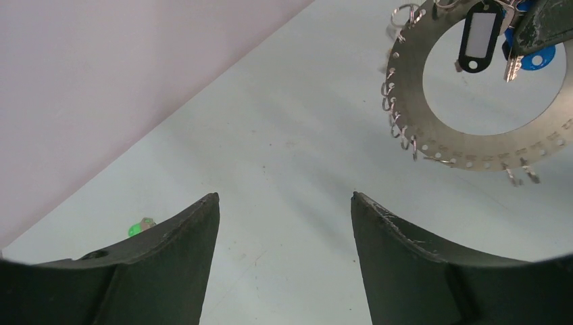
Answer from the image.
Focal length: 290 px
<question>Turning the image 90 degrees counterclockwise, in which half would the blue key near <538, 59> land, top or bottom?</question>
<answer>Top</answer>
<question>Which way must the camera pan, left or right, for the blue key near <538, 59> to leave the frame without ever passing the middle?</question>
<answer>Left</answer>
